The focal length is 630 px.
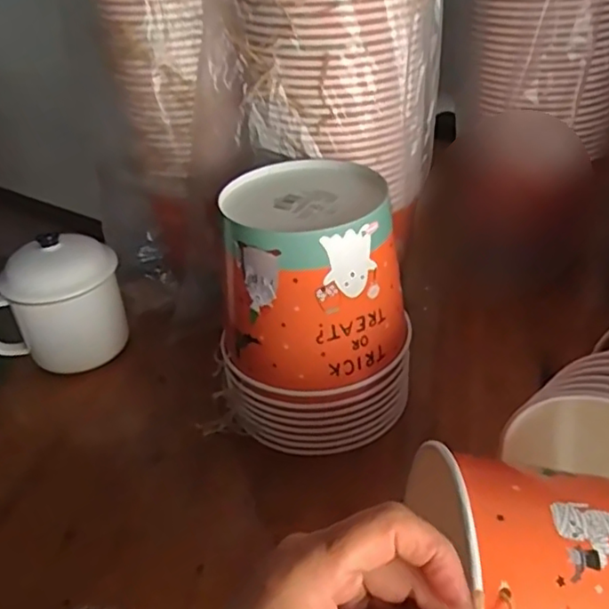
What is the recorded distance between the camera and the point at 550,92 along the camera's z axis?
24.36 inches

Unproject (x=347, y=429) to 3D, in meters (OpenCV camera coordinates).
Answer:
(0.035, 0.103, 0.521)

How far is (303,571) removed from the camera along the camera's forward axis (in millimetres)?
227

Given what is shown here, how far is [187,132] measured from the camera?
0.62 metres

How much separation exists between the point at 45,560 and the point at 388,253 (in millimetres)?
344

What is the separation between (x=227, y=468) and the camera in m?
0.52

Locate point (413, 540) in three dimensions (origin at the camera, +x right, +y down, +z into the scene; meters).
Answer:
(0.040, 0.087, 0.232)

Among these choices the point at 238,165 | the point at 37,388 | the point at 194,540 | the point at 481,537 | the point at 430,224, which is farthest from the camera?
the point at 430,224

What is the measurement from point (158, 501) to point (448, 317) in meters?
0.34

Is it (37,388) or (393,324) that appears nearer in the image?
(393,324)

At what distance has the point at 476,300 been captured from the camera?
27.22 inches

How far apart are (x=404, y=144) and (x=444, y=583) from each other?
41.8 centimetres

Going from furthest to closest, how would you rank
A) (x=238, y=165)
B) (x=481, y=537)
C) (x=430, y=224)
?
(x=430, y=224)
(x=238, y=165)
(x=481, y=537)

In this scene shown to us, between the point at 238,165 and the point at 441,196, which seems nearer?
the point at 238,165

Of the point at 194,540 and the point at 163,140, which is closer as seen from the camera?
the point at 194,540

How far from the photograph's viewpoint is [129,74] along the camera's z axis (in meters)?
0.60

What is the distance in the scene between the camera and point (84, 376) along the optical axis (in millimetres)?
639

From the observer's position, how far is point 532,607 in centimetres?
26.0

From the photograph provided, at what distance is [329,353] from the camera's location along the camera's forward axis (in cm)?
47.7

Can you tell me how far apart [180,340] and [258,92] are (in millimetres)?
261

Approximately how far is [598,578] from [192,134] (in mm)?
508

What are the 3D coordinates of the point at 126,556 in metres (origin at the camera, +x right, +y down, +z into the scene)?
(-0.136, 0.192, 0.485)

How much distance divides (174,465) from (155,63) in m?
0.36
